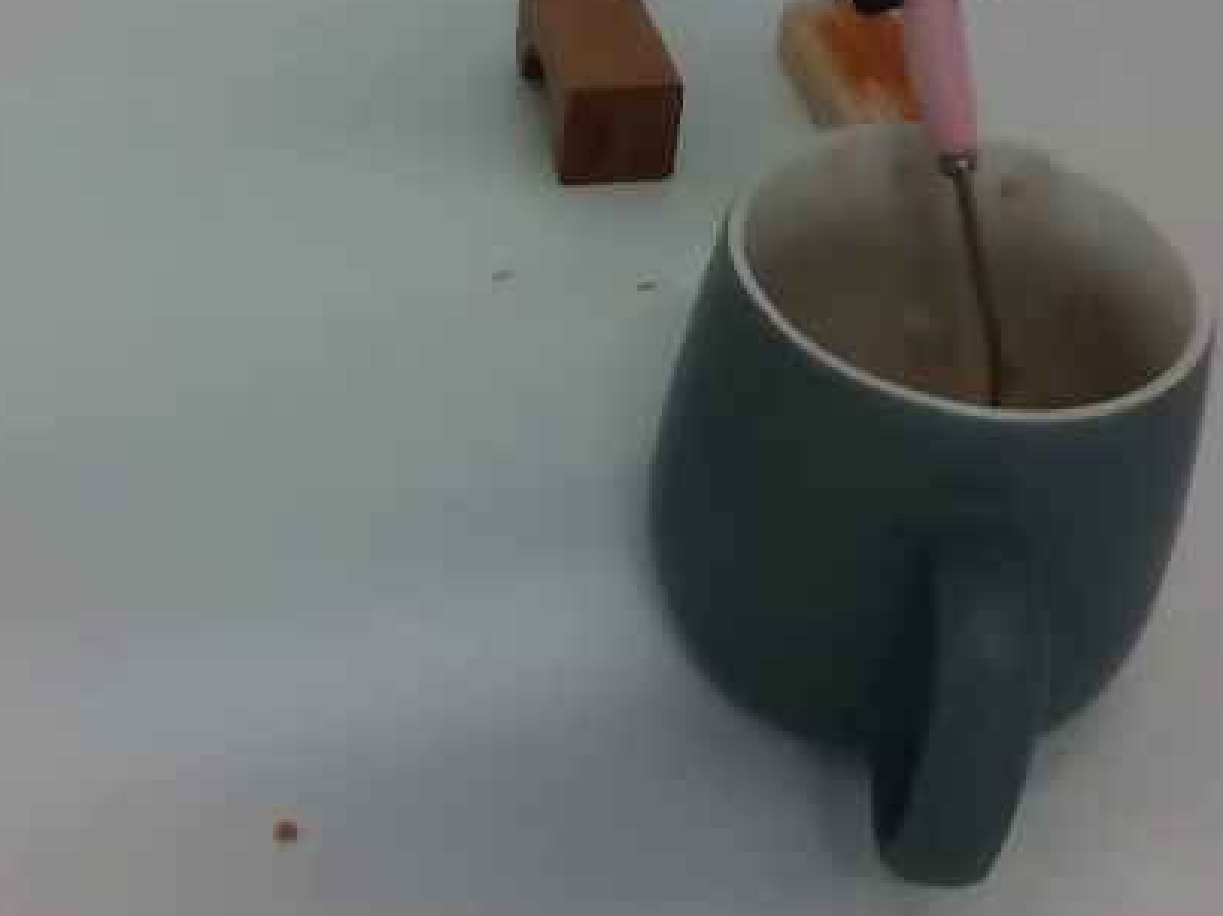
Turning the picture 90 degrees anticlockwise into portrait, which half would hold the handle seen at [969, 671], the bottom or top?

top

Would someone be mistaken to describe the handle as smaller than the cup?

no

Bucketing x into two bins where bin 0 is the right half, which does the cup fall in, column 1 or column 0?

column 0

